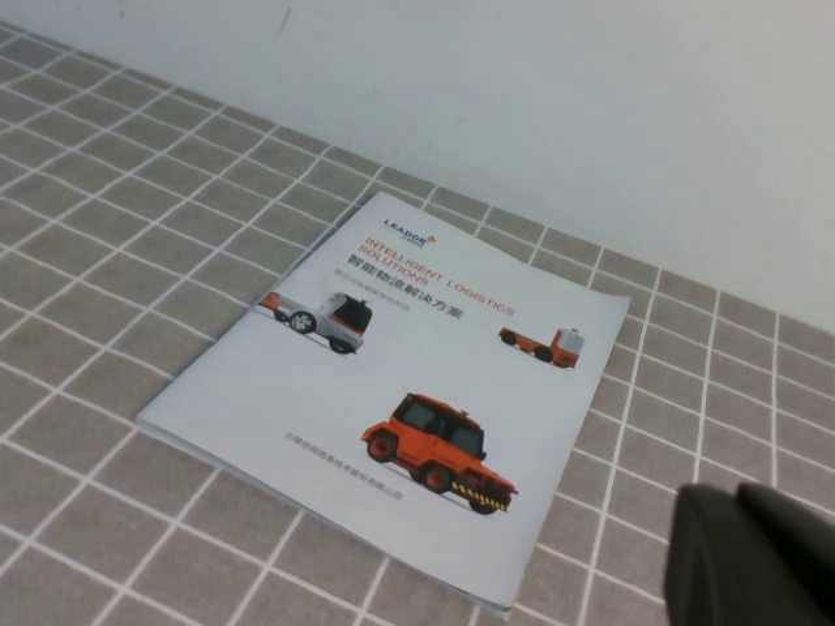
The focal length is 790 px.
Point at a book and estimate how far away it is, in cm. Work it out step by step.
Pixel: (405, 390)
Edges: (262, 300), (568, 458)
Size in the image = √((568 - 262)² + (458 - 300)²) = 344 px
Actual size ≈ 21.7 cm
Depth = focal length · actual size / size in the image = 790 · 21.7 / 344 = 49.8 cm
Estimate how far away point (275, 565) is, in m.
0.377
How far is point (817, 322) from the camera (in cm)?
65.0
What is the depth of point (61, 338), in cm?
45.3
